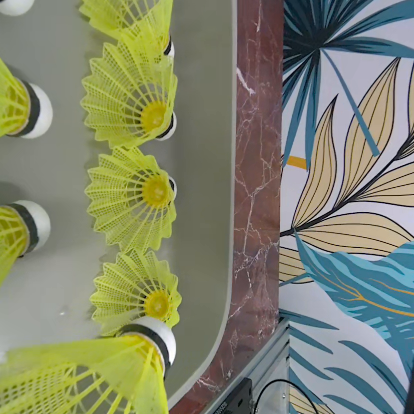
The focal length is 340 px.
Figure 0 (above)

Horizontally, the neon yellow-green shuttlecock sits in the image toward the left.
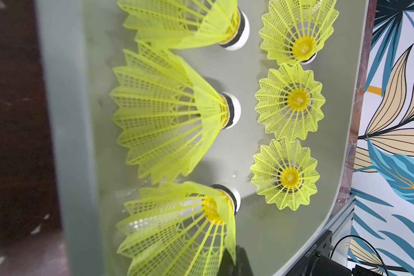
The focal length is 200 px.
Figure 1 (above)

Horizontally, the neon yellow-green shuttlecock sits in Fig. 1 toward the right.
